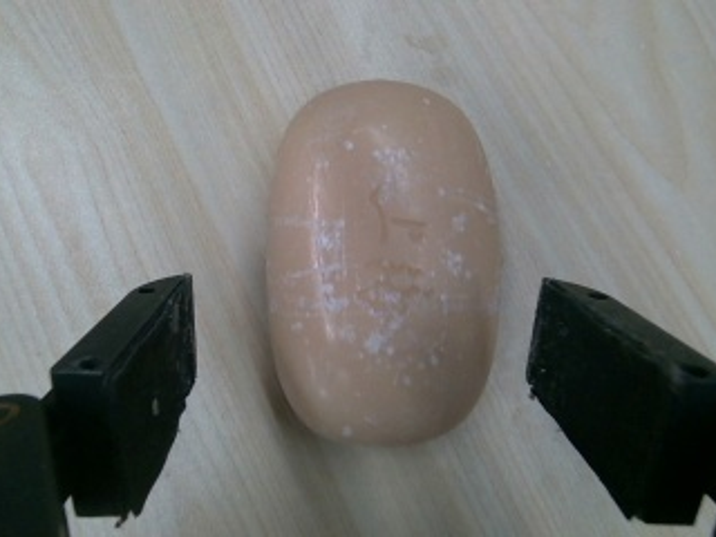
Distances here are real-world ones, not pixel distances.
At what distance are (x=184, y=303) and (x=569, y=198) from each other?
0.117m

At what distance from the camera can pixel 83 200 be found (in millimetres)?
130

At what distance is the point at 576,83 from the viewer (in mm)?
153

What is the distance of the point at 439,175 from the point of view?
0.117 m

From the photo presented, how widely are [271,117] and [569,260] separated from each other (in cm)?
9.7

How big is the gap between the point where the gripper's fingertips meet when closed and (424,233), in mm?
22

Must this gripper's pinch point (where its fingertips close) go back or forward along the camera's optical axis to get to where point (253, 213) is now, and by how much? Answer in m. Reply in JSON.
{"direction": "forward", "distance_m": 0.024}

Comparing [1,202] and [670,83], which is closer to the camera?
[1,202]

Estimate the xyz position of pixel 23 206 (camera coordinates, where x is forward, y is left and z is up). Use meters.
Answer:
(0.127, 0.093, 0.017)

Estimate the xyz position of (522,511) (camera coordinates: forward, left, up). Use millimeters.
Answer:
(142, -46, -69)

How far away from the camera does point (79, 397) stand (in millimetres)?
61

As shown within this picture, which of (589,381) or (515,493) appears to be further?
(515,493)

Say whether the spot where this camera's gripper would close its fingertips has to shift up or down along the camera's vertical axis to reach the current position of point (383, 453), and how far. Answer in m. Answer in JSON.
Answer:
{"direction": "down", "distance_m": 0.045}

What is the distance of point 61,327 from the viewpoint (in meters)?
0.127

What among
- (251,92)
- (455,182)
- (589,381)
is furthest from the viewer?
(251,92)

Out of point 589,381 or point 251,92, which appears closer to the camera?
point 589,381

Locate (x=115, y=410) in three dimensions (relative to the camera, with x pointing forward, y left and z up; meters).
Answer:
(0.062, 0.032, -0.019)

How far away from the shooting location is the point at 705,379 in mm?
67

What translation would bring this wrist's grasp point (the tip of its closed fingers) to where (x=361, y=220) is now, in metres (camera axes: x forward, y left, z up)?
(0.000, -0.002, 0.018)

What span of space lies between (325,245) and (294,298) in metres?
0.014

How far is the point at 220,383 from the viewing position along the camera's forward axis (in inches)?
5.20

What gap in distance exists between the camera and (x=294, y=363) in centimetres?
11.4

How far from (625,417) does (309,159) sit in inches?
3.16

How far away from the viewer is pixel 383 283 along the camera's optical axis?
0.369 feet

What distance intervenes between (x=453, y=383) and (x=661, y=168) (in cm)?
9.7

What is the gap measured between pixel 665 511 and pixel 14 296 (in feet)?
0.491

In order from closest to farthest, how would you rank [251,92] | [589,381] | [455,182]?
1. [589,381]
2. [455,182]
3. [251,92]
